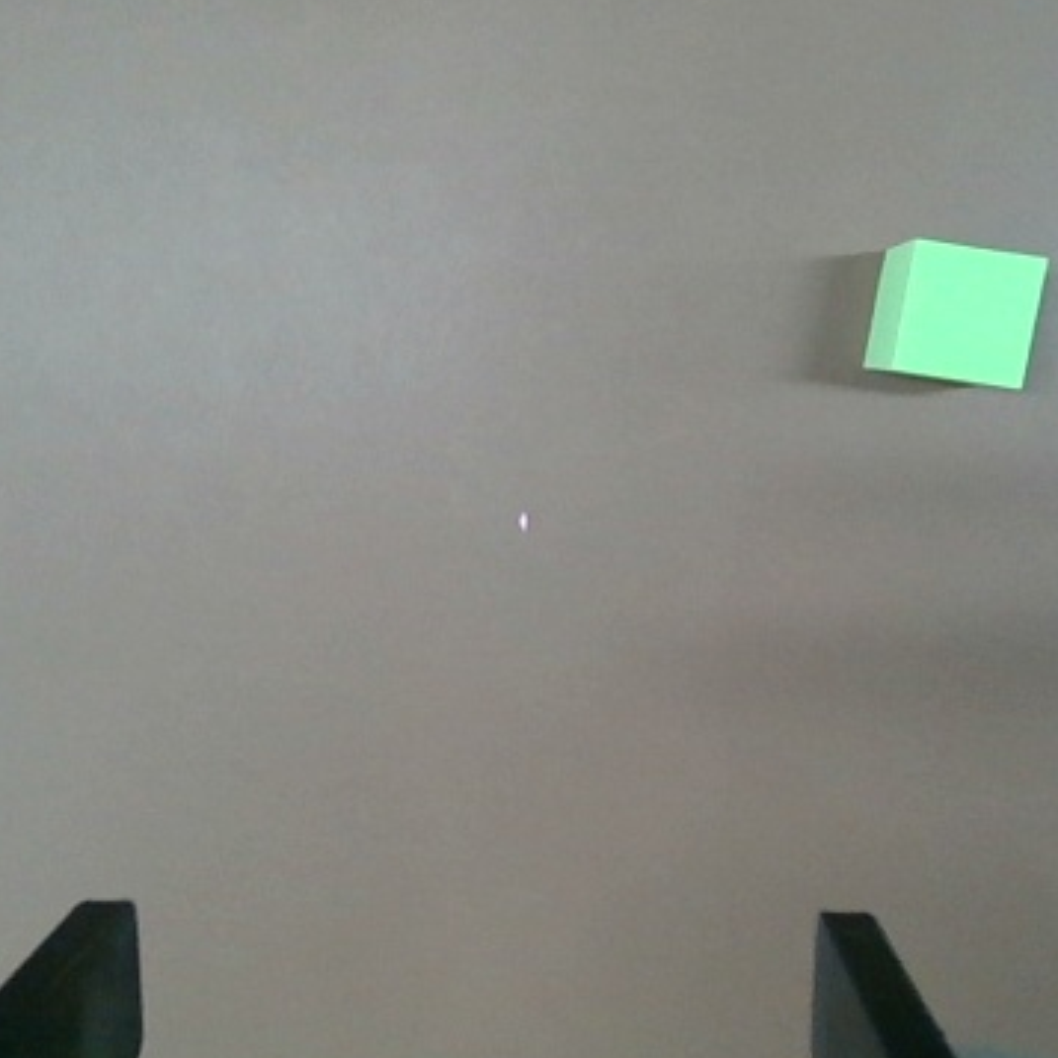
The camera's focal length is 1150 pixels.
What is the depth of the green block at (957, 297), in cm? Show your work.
True size ≈ 5.9 cm
Endpoints: (946, 377), (965, 248)
Size in pixels = √((965 − 946)² + (377 − 248)²) = 130 px
Distance = focal length × true size / size in pixels = 1150 × 5.9 / 130 = 52.2 cm
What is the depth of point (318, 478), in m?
0.61
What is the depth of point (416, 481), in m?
0.61
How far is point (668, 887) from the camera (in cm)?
63.3
